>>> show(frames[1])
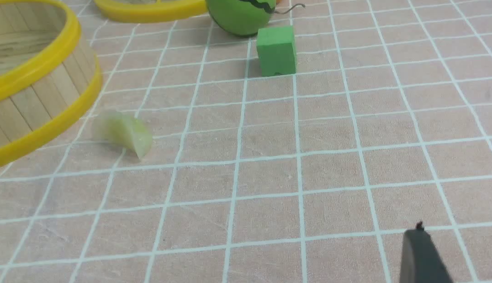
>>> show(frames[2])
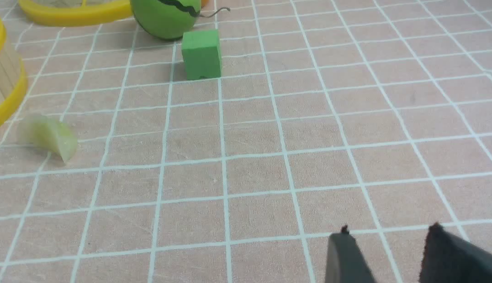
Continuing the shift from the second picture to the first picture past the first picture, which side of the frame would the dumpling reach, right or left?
right
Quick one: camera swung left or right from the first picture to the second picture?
right
